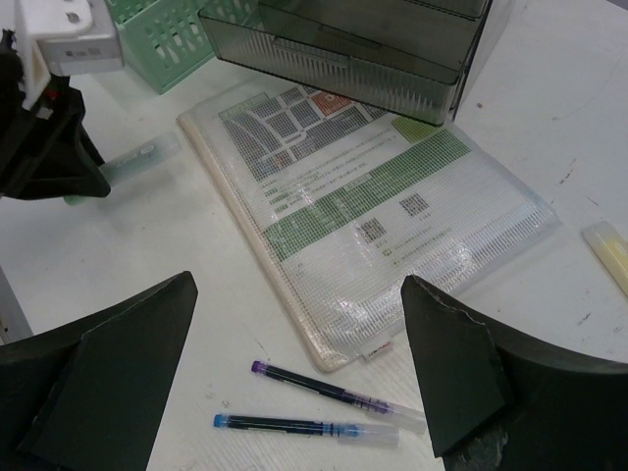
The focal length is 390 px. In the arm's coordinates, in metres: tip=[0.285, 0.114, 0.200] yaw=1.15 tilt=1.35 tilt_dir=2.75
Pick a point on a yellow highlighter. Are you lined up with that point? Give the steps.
Yellow highlighter: at (609, 245)
Spot straight below the gripper: (325, 359)
Error right in the image ~ 0.244 m
Error up in the image ~ 0.092 m
Image right, in the arm's axes = (cos(yaw), sin(yaw)) = (cos(1.15), sin(1.15)) = (0.408, 0.913)
Image up, in the arm's axes = (-sin(yaw), cos(yaw)) = (-0.913, 0.408)
Move = error right * image right + error up * image up = 0.244 * (0.408, 0.913) + 0.092 * (-0.913, 0.408) = (0.016, 0.260) m
New position = tip + move = (0.285, 0.114) + (0.016, 0.260) = (0.301, 0.374) m
Length of the move = sqrt(0.016**2 + 0.260**2) = 0.260 m
Lined up (within 0.02 m)? 0.260 >= 0.02, so no
